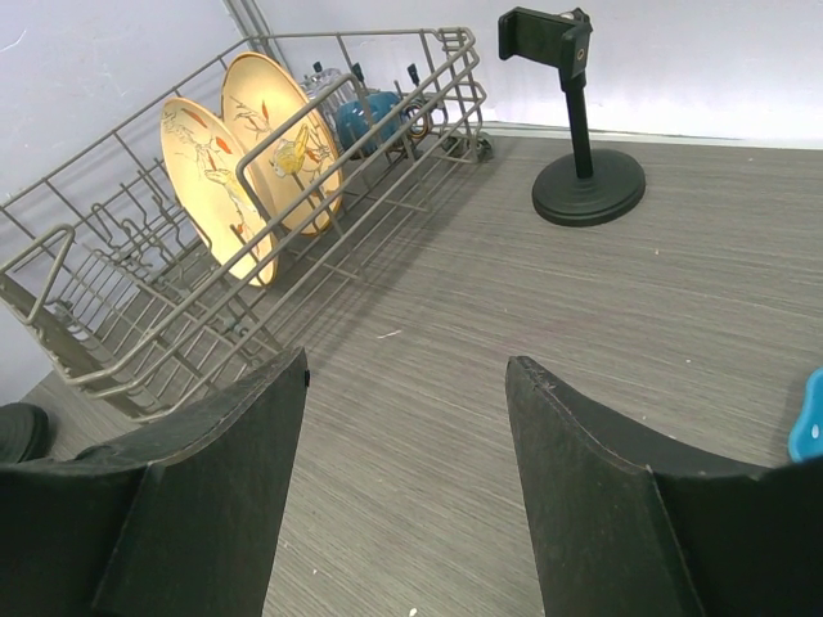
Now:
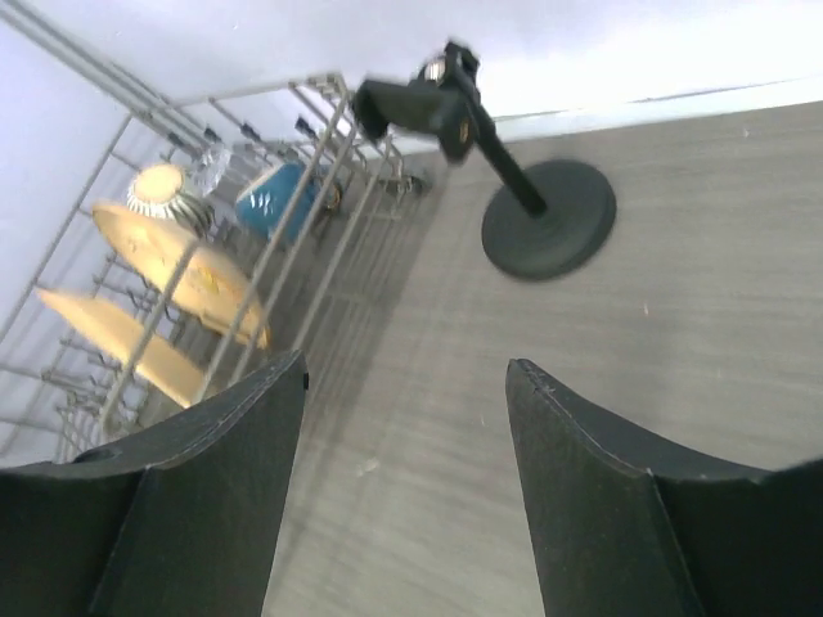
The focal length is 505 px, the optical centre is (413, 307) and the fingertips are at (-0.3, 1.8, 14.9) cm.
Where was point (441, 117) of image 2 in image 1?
[572, 32]
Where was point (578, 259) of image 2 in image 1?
[608, 213]
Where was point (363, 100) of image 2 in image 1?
[509, 20]
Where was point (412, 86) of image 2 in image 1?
[552, 15]
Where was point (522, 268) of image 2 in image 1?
[563, 210]
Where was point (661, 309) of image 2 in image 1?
[668, 252]
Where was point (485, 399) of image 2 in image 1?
[509, 294]
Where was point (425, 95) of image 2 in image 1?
[560, 21]
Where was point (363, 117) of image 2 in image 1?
[504, 32]
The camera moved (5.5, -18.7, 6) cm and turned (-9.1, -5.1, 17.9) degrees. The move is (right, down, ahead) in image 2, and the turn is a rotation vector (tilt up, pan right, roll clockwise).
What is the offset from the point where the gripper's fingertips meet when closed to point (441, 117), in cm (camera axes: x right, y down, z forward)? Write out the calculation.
In image 1: (572, 32)
Lens distortion: small
Corrected for the turn = (572, 32) rotated by (9.1, 5.1, -17.9) degrees = (524, -142)
Shift in y = -142 - 117 = -259 px
Pixels from centre = -142 - 307 = -449 px
Depth = (focal length · move down - pixels from centre · move ahead) / shift = (505 · (-18.7) - (-449) · 6) / (-259) = (-9443.5 - (-2694)) / (-259) = -6749.5 / (-259) = 26.1 cm
Right of the camera = (x - centre x) · depth / focal length = (441 - 413) · 26.1 / 505 = 1.4 cm
Down from the camera = (y - centre y) · depth / focal length = (117 - 307) · 26.1 / 505 = -9.8 cm
Offset = (right, down, depth) - fingertips = (1.4, -9.8, 26.1) - (-0.3, 1.8, 14.9) = (1.7, -11.6, 11.2) cm
Between the fingers? no
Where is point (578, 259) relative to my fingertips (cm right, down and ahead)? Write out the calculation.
In image 1: (608, 213)
Lens distortion: small
Corrected for the turn = (608, 213) rotated by (9.1, 5.1, -17.9) degrees = (618, 53)
Shift in y = 53 - 259 = -206 px
Pixels from centre = 53 - 307 = -254 px
Depth = (focal length · move down - pixels from centre · move ahead) / shift = (505 · (-18.7) - (-254) · 6) / (-206) = (-9443.5 - (-1524)) / (-206) = -7919.5 / (-206) = 38.4 cm
Right of the camera = (x - centre x) · depth / focal length = (578 - 413) · 38.4 / 505 = 12.5 cm
Down from the camera = (y - centre y) · depth / focal length = (259 - 307) · 38.4 / 505 = -3.6 cm
Offset = (right, down, depth) - fingertips = (12.5, -3.6, 38.4) - (-0.3, 1.8, 14.9) = (12.8, -5.4, 23.5) cm
Between the fingers? no
